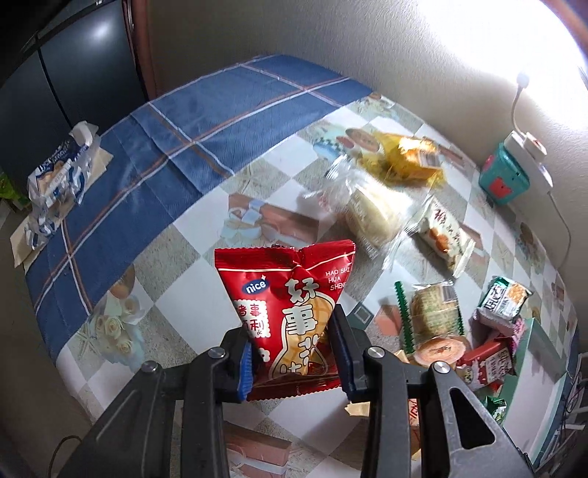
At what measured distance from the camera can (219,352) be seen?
75mm

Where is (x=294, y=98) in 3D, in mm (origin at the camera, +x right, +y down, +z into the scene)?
(3, -252, 306)

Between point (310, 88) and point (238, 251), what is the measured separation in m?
0.38

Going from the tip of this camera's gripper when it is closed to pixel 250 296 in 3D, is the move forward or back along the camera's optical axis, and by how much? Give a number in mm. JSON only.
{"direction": "back", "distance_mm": 35}

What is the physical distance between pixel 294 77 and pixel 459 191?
362 millimetres

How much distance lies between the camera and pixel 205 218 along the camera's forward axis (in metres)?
0.20

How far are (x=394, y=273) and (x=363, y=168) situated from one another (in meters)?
0.13

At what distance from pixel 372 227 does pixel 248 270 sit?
121 mm

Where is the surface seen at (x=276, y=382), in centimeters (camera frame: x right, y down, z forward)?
(-0.8, 6.2, 9.4)

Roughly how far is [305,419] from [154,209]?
24.5cm

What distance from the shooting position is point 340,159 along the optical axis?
0.735 feet

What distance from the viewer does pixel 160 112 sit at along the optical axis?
0.891ft

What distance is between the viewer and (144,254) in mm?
182

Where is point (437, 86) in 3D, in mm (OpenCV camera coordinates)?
(269, -307, 267)

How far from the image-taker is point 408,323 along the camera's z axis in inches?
6.97

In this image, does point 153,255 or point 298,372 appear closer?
point 298,372

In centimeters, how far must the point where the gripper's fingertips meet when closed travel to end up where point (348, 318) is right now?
7.3

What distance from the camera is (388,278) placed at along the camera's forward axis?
0.20 meters

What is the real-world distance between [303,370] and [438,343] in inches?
6.04

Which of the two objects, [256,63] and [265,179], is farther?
[256,63]

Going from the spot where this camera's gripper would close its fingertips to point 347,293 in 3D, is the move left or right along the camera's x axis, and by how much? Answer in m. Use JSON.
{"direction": "right", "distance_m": 0.048}

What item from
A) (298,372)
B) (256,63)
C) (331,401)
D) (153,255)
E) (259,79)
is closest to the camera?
(298,372)

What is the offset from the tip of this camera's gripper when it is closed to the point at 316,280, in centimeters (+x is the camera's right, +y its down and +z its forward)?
(1.1, -2.2, -2.9)

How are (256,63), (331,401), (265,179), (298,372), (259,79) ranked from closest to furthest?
(298,372)
(331,401)
(265,179)
(259,79)
(256,63)

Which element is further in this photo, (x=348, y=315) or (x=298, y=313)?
(x=348, y=315)

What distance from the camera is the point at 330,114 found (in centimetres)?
29.5

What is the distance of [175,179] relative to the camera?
219 mm
